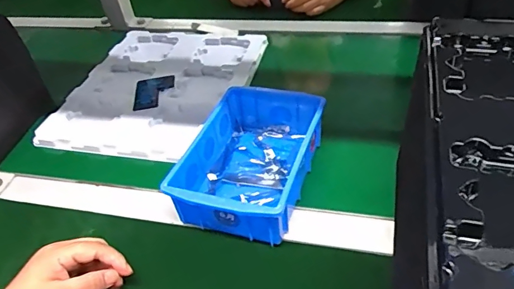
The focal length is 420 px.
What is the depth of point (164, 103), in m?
0.677
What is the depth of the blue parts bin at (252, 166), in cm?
50.2
